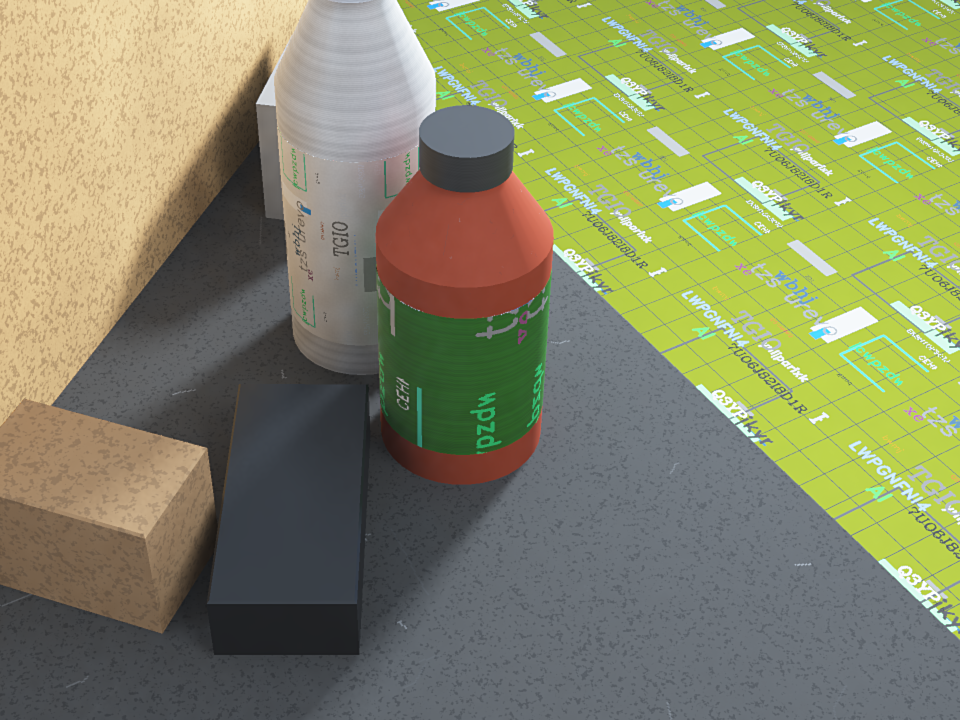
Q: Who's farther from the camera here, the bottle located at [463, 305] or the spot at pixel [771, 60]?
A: The spot at pixel [771, 60].
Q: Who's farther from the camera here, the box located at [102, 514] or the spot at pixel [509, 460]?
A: The spot at pixel [509, 460].
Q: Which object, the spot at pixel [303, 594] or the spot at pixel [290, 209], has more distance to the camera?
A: The spot at pixel [290, 209].
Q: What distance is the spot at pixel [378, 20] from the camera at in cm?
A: 50.4 centimeters.
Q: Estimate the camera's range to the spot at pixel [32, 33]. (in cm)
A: 50.1 centimeters.
